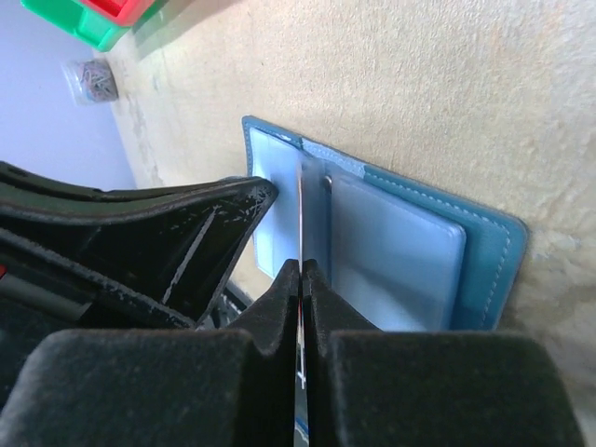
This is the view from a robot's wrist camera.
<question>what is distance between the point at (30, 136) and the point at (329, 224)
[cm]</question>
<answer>63.4 cm</answer>
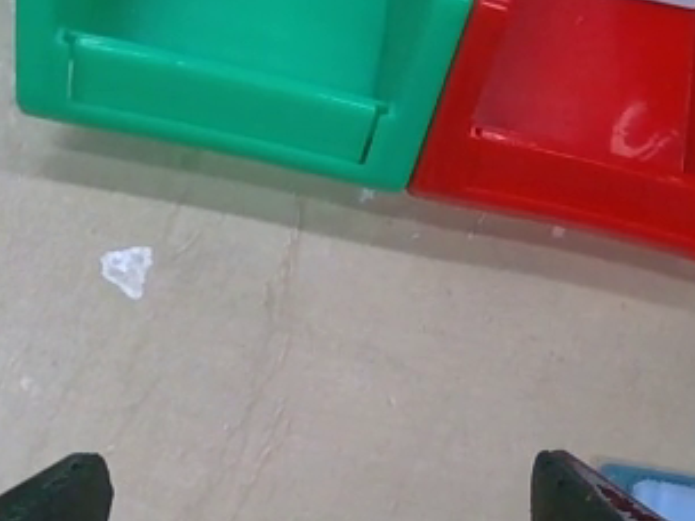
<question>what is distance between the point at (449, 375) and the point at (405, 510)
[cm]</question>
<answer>4.8 cm</answer>
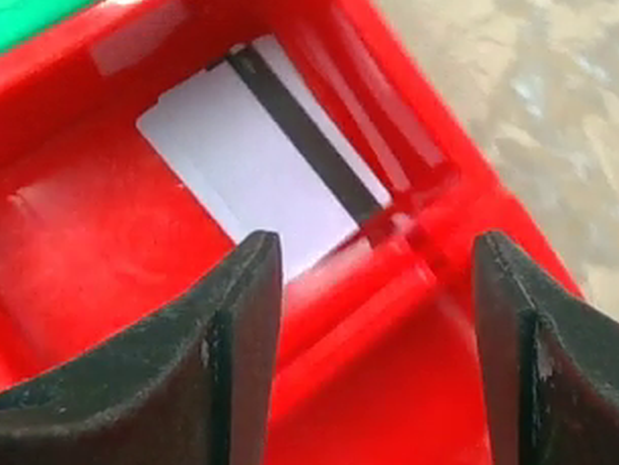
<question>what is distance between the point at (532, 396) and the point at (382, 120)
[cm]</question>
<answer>19.6 cm</answer>
